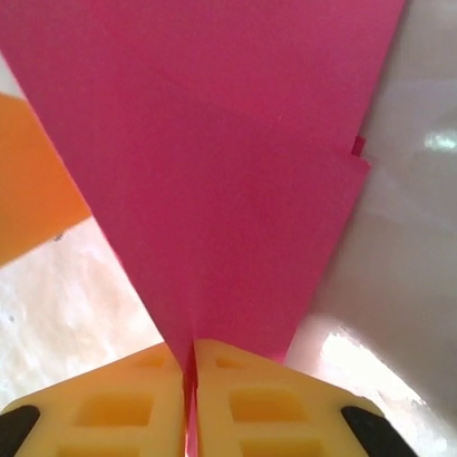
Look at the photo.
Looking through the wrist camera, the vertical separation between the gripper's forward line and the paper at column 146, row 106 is five centimetres up.
